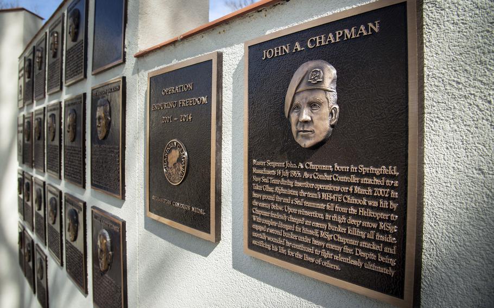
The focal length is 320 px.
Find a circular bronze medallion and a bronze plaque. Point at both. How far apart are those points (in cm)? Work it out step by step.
Circular bronze medallion: pixel (175, 161), depth ≈ 100.0 cm
Bronze plaque: pixel (186, 146), depth ≈ 96.5 cm
Difference in the image plane ≈ 6.3 cm
Depth difference = 100.0 − 96.5 = 3.5 cm
Total distance = √(difference in the image plane² + depth difference²) = √(6.3² + 3.5²) = 7.2 cm
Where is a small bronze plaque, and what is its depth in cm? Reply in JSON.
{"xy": [108, 138], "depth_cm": 135.0}
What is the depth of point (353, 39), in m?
0.633
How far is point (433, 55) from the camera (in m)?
0.580
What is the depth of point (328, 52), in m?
0.665
